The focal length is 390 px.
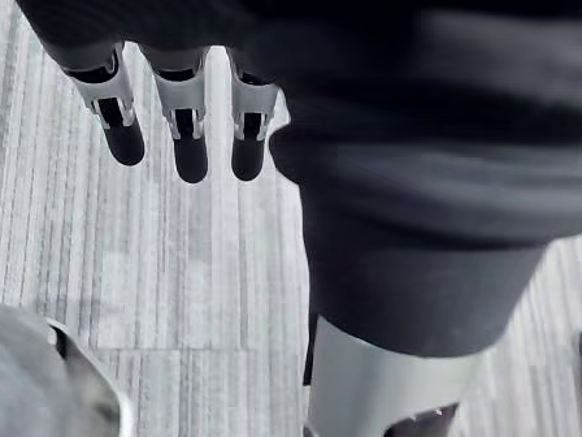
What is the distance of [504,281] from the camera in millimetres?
69

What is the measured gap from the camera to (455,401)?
8.5 cm

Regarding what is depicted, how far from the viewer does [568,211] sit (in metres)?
0.064

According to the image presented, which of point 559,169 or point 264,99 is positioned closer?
point 559,169

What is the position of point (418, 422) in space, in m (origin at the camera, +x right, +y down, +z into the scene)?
(0.026, 0.042, 0.082)

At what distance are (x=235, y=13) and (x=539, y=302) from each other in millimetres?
1078

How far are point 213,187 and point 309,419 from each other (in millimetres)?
424

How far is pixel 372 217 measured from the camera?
0.063m

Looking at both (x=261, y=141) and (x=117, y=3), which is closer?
(x=117, y=3)

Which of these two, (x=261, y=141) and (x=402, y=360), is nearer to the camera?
(x=402, y=360)

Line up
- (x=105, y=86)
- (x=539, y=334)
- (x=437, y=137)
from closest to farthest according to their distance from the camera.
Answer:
1. (x=437, y=137)
2. (x=105, y=86)
3. (x=539, y=334)

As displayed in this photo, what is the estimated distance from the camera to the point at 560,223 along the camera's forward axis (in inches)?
2.55

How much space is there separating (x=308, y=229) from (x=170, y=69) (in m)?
0.080

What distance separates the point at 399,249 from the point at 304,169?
0.066 ft

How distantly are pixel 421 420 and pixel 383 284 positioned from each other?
3.5 cm

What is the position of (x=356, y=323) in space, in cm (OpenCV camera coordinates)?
(1.2, 2.0, 7.4)

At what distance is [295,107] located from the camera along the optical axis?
0.219 feet

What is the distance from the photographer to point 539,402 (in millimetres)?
856

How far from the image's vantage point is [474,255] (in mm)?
64

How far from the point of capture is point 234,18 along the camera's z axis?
6.4 cm

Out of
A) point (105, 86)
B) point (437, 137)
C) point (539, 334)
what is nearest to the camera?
point (437, 137)

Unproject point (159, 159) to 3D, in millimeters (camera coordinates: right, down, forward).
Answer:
(-158, -71, 461)
